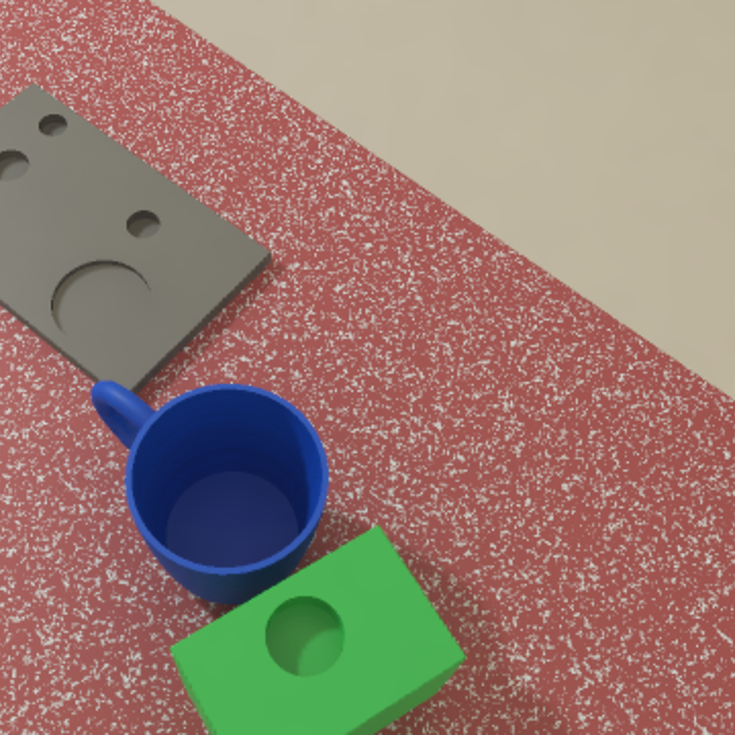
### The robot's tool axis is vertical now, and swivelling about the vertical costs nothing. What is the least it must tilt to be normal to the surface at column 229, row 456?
81 deg.

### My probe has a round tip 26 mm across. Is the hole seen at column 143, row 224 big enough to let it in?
No.

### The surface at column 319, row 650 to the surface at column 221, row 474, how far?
116 mm.

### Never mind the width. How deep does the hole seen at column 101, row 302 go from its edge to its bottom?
4 mm.

